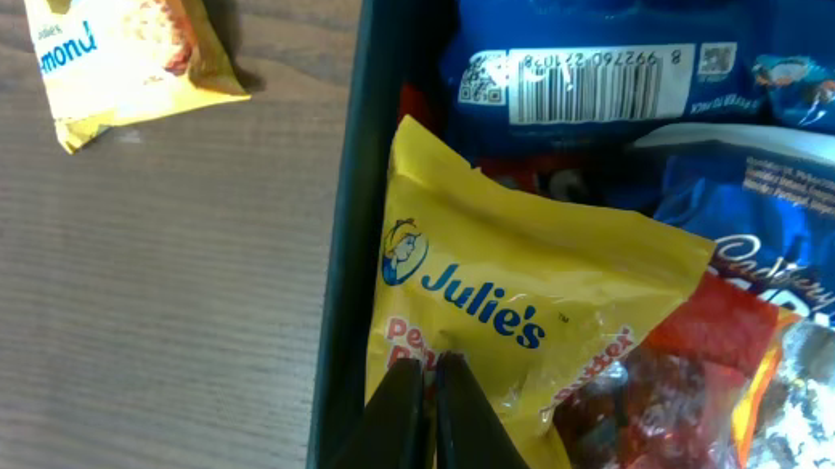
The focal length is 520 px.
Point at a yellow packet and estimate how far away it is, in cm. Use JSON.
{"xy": [130, 57], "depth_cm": 16.5}
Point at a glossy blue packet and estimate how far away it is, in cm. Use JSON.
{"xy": [813, 203], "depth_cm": 10.4}
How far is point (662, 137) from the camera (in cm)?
10.9
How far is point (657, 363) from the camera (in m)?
0.12
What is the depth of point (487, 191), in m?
0.10
